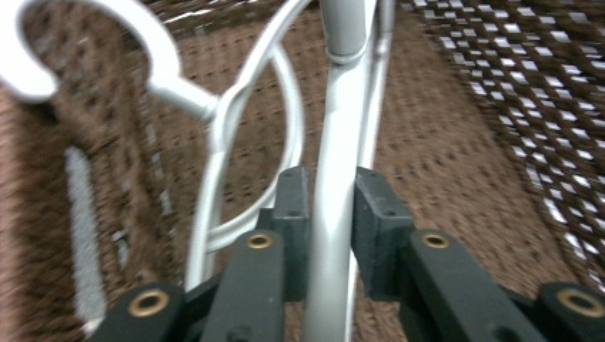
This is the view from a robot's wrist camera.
What depth does the camera see point (x=326, y=215) at?
=> approximately 0.094 meters
What depth does the camera see point (x=340, y=57) at?
=> approximately 0.106 meters
What depth does the camera see point (x=247, y=127) at?
=> approximately 0.220 meters
What depth does the camera see point (x=221, y=304) at?
=> approximately 0.052 meters
What depth does the camera see point (x=480, y=32) at?
=> approximately 0.222 meters
What depth does the camera see point (x=211, y=73) at?
=> approximately 0.235 meters
